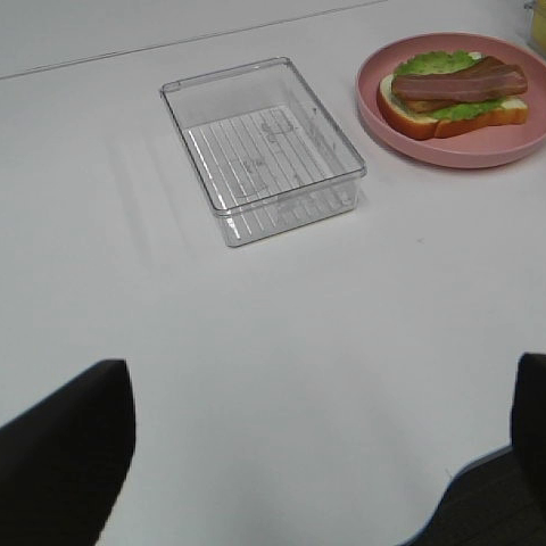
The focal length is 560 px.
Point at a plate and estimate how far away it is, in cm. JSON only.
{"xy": [489, 147], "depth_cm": 55.0}
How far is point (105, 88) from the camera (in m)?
0.620
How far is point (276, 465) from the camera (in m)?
0.353
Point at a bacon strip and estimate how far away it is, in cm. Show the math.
Pixel: (487, 80)
Edge pixels: (398, 96), (522, 71)
Apparent size = sqrt((522 - 398)^2 + (96 - 71)^2) = 126 px
Actual size: about 13.3 cm
Distance from the camera = focal length * actual size / apparent size = 560 * 13.3 / 126 = 59.1 cm
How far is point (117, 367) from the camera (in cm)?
11.1
